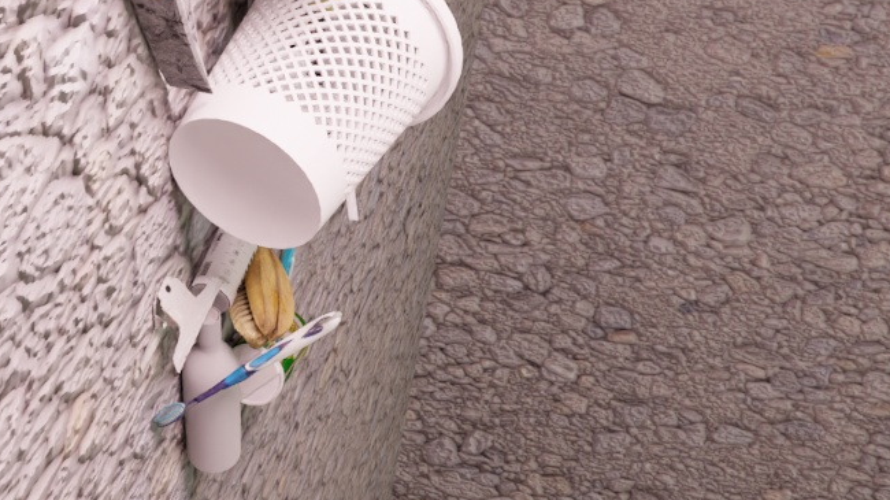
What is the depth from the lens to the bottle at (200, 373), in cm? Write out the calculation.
Edges: (209, 312), (213, 474)
Real span across the line of sight ≈ 14.9 cm
Apparent span = √((213 - 209)² + (474 - 312)²) = 162 px
Focal length ≈ 1260 px
Distance = focal length · real span / apparent span = 1260 · 14.9 / 162 = 115.9 cm
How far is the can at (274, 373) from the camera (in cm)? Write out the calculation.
Edges: (234, 352), (300, 352)
Real span across the line of sight ≈ 7.0 cm
Apparent span = 300 - 234 = 66 px
Distance = focal length · real span / apparent span = 1260 · 7.0 / 66 = 133.6 cm
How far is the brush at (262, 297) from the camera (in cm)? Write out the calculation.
Edges: (258, 247), (264, 345)
Real span across the line of sight ≈ 9.2 cm
Apparent span = √((264 - 258)² + (345 - 247)²) = 98 px
Distance = focal length · real span / apparent span = 1260 · 9.2 / 98 = 118.3 cm
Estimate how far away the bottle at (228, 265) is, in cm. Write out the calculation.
Edges: (246, 241), (215, 306)
Real span across the line of sight ≈ 6.6 cm
Apparent span = √((246 - 215)² + (306 - 241)²) = 72 px
Distance = focal length · real span / apparent span = 1260 · 6.6 / 72 = 115.5 cm
